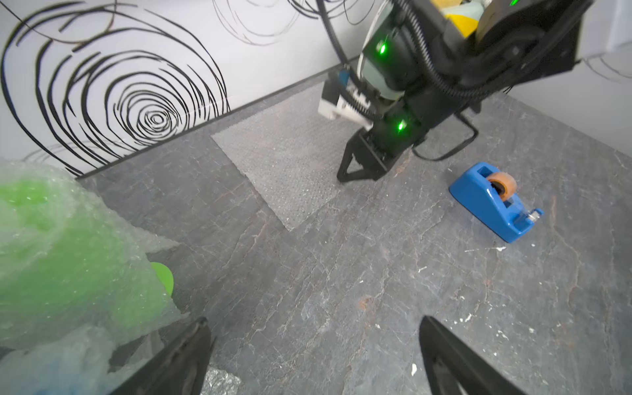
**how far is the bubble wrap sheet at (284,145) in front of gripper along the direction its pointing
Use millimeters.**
365 millimeters.

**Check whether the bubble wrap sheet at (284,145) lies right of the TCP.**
No.

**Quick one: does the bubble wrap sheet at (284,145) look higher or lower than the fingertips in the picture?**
Higher.

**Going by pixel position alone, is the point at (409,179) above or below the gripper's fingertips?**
Above.

